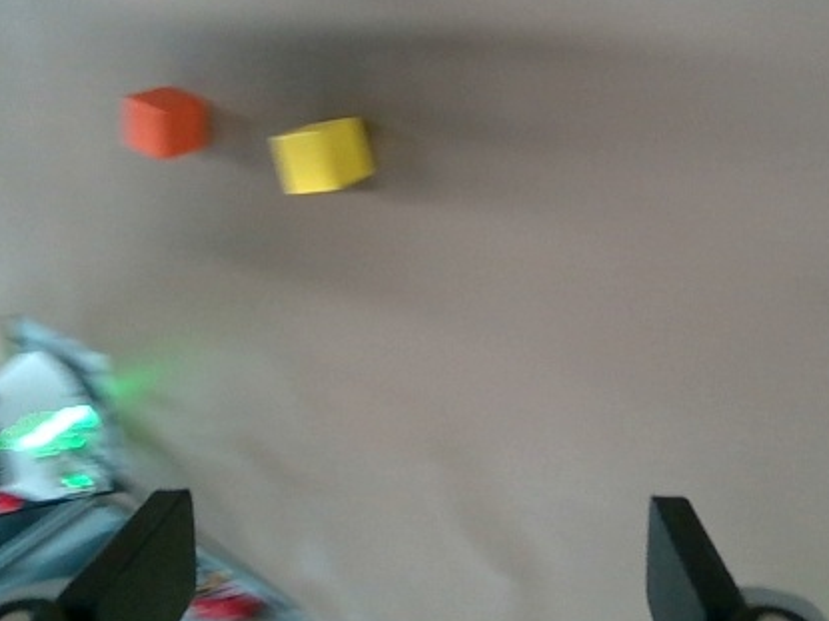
Question: Is the orange cube near <162, 118> over 4.6 cm across? Yes or no?
Answer: yes

Question: To sit in the horizontal centre of the image, should the orange cube near <162, 118> move right or left?
Answer: right

